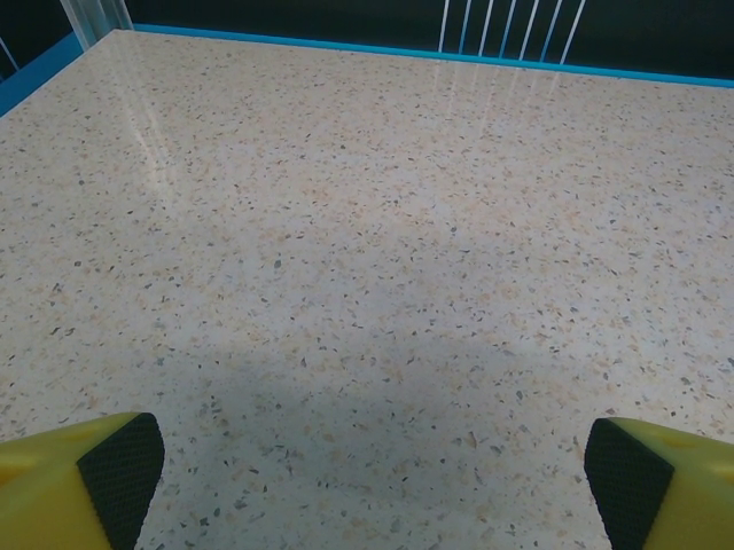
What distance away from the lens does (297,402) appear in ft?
0.584

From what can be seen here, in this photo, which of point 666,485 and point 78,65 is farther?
point 78,65

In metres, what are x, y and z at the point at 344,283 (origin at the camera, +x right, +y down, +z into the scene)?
(-0.011, 0.005, 0.219)

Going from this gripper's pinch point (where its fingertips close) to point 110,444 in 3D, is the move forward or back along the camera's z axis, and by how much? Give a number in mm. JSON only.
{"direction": "back", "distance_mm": 17}

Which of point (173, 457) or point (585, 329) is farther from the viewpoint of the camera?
point (585, 329)

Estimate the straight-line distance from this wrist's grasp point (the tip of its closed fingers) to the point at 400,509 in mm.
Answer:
78

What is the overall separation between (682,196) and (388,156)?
0.596ft

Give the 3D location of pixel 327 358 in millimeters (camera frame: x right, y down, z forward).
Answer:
(-17, 36, 192)

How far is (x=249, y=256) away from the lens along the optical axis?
22.8 centimetres

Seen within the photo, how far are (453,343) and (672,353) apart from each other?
9.8 cm

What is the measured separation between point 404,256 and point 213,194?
11.8 centimetres

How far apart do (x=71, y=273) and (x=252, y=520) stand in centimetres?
15.2

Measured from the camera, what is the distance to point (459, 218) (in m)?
0.251

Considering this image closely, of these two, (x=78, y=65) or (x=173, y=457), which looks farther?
(x=78, y=65)

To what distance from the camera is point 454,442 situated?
16.9 cm

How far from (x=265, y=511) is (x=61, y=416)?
0.296 feet

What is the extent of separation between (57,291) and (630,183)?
12.74 inches

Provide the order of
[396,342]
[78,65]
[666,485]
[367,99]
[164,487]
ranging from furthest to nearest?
[78,65] → [367,99] → [396,342] → [164,487] → [666,485]

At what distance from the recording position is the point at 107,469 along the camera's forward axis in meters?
0.075

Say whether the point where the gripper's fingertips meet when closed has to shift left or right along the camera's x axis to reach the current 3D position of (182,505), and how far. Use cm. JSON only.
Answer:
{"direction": "left", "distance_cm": 6.5}

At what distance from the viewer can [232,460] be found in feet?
0.535

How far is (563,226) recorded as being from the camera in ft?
0.815

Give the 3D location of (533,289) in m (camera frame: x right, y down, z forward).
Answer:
(0.082, 0.007, 0.219)

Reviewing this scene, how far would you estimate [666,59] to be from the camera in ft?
1.248

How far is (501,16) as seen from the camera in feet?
1.228

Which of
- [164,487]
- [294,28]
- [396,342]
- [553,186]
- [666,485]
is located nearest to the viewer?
[666,485]

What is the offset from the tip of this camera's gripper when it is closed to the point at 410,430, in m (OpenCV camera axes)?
(0.015, 0.026, 0.079)
